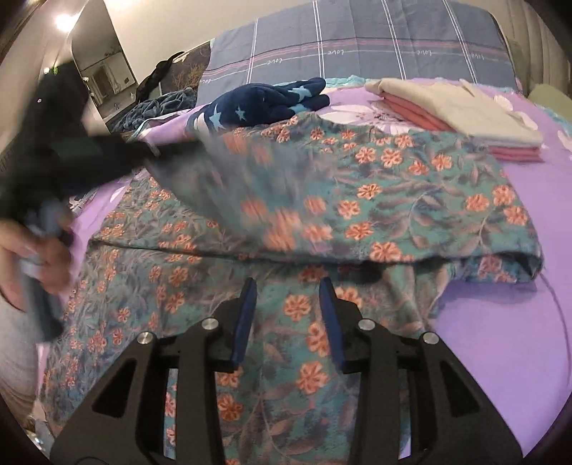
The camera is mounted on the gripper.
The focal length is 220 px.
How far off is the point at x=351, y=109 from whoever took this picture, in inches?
12.9
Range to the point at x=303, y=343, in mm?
108
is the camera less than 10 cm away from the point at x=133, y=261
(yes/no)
No
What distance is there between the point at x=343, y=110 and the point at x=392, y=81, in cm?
10.2
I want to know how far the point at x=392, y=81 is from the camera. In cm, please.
25.8
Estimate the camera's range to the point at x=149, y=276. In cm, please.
17.6
